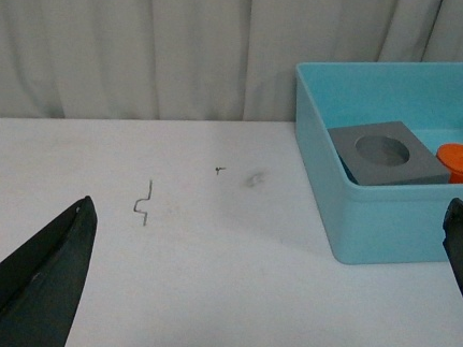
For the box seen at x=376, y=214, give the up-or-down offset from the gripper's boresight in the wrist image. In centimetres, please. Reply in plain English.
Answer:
Nudge it 18 cm down.
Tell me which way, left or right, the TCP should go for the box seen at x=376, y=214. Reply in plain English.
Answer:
Right!
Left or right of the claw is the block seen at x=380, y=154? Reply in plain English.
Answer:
Right, no doubt.
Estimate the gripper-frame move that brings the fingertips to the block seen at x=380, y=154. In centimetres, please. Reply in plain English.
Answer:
Shift 15 cm right, 18 cm down and 27 cm forward.
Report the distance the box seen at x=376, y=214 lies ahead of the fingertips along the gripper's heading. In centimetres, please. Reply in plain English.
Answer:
I'd say 19 cm.
